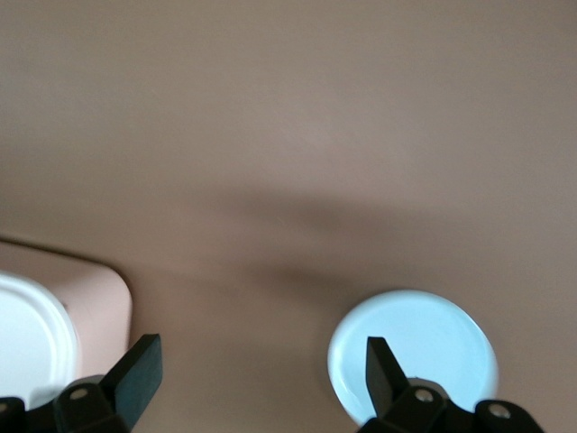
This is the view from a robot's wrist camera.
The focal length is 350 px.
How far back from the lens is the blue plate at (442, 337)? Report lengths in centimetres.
40 cm
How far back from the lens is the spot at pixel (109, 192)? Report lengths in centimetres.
44 cm
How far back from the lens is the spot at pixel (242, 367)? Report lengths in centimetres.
45 cm
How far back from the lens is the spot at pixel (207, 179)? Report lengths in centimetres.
42 cm
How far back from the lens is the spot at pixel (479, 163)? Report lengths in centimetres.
38 cm
